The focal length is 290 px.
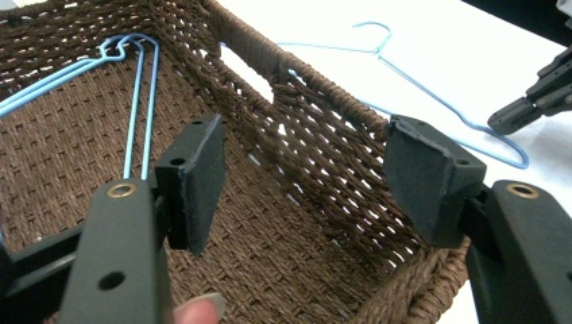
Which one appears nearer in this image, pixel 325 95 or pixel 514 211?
pixel 514 211

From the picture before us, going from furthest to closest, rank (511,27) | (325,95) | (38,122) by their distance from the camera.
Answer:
(511,27)
(38,122)
(325,95)

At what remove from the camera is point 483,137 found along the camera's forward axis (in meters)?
0.326

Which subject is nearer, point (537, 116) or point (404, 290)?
point (404, 290)

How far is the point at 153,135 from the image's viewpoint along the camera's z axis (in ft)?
0.900

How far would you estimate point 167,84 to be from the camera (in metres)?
0.319

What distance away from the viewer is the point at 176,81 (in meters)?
0.323

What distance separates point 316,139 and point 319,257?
0.296ft

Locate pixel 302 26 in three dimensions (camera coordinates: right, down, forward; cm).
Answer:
(2.5, -20.0, 42.9)

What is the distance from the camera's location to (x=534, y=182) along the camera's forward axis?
0.963 feet

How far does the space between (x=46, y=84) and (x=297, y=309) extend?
25.3cm

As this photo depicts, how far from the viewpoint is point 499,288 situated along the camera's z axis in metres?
0.064

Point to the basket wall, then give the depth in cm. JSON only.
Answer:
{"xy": [324, 95], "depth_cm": 17.5}

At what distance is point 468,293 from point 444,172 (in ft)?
0.633

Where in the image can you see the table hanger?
(428,91)

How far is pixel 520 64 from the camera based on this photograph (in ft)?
1.404

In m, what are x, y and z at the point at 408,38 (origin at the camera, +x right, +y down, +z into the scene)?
(0.185, -0.188, 0.442)

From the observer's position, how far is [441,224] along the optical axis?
3.26 inches

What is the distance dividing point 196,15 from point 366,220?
21.7 centimetres
